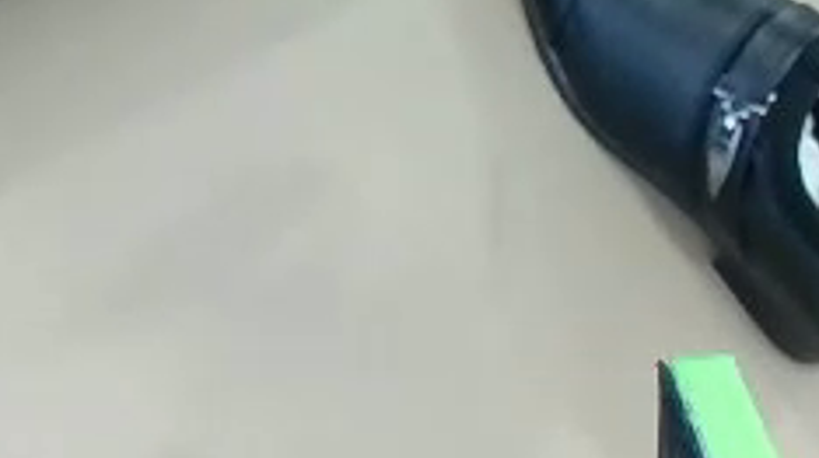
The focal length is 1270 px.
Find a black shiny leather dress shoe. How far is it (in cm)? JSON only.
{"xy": [719, 85], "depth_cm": 47.5}
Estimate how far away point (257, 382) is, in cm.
46.6
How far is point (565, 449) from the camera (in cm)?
48.3
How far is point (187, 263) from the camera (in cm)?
47.5
